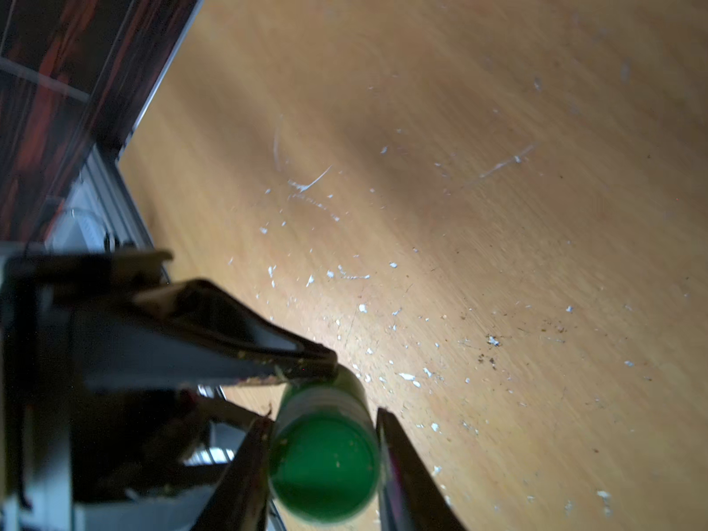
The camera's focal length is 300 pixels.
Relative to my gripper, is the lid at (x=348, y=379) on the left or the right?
right
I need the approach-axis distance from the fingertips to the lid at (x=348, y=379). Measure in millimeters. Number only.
11
